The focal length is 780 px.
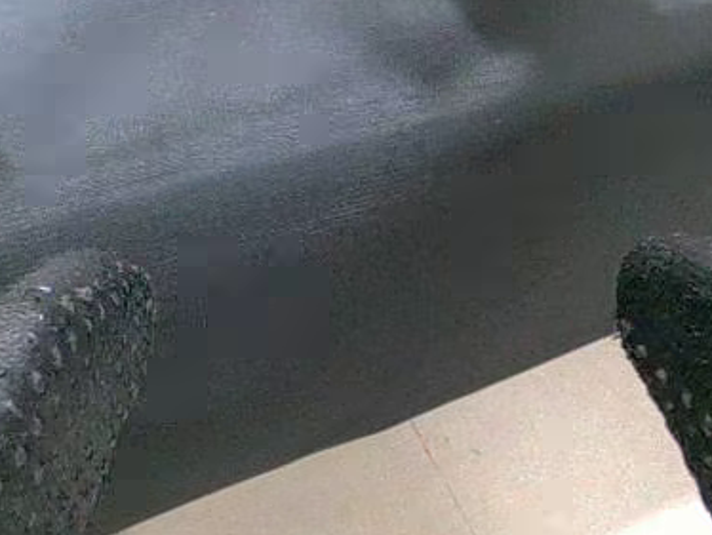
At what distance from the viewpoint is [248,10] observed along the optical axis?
20.7 centimetres

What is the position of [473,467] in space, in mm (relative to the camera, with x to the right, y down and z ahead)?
(127, 217, 866)

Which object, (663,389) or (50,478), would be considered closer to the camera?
(50,478)

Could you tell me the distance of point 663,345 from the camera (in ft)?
0.305

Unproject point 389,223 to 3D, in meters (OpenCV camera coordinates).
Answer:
(0.008, -0.012, 0.199)

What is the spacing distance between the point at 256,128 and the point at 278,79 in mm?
18

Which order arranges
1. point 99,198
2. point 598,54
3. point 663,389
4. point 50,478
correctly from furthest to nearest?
point 598,54
point 99,198
point 663,389
point 50,478

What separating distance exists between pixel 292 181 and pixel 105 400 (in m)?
0.107

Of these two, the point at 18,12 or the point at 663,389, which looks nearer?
the point at 663,389

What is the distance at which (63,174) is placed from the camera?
171 millimetres

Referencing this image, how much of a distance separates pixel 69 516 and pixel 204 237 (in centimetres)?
10.7

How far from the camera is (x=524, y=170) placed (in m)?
0.212

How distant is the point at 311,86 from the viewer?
0.195m

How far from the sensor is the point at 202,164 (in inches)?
7.04

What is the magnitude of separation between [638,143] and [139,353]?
0.589 ft

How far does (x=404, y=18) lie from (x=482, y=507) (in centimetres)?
72.0

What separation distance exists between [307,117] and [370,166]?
2.0 centimetres

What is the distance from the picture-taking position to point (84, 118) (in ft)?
0.591

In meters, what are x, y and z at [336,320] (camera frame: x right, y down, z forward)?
(-0.006, 0.014, 0.212)

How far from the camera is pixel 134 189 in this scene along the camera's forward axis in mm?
173

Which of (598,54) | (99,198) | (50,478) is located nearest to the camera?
(50,478)

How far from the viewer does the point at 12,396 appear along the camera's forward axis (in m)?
0.066

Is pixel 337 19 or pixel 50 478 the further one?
pixel 337 19
